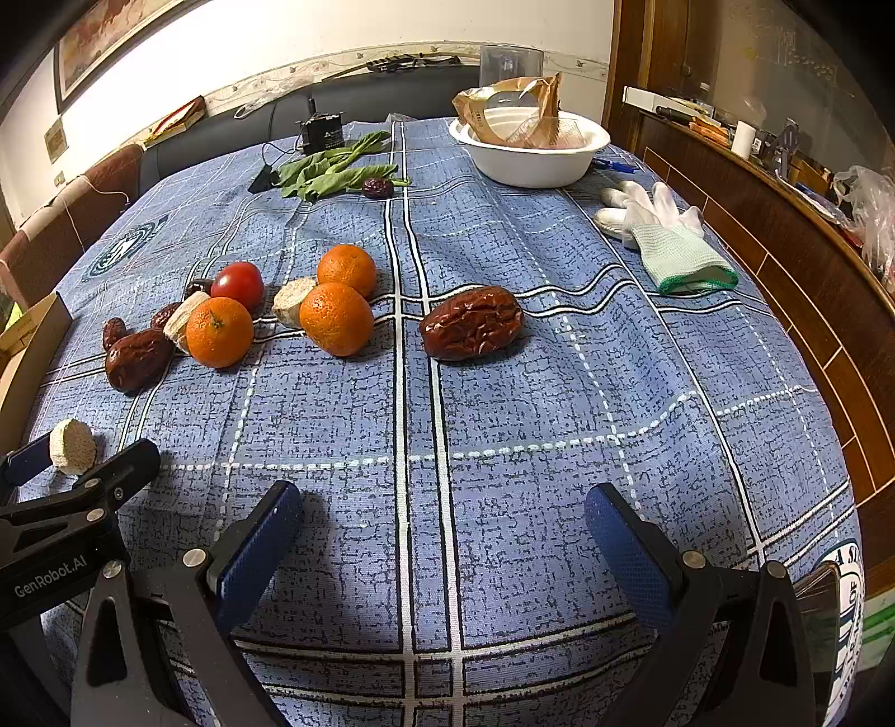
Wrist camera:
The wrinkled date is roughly 1.1 inches across.
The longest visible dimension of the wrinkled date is 1.7 inches.
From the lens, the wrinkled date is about 5.5 inches away.
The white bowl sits 8.7 inches from the camera.
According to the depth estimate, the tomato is 6.2 inches from the camera.
